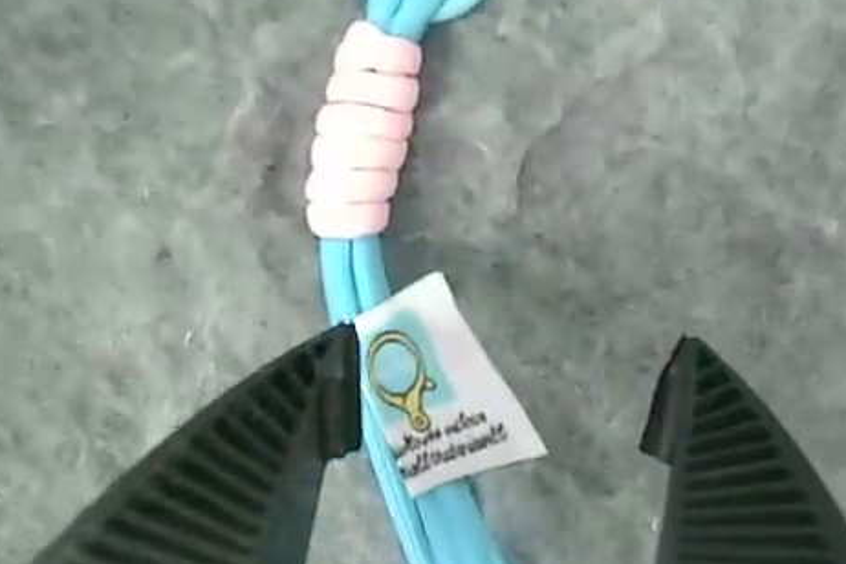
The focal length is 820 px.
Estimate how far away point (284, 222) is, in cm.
14.6
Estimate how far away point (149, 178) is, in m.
0.144
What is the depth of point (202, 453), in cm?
9.9
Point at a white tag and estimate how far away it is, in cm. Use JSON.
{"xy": [456, 423], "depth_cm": 13.3}
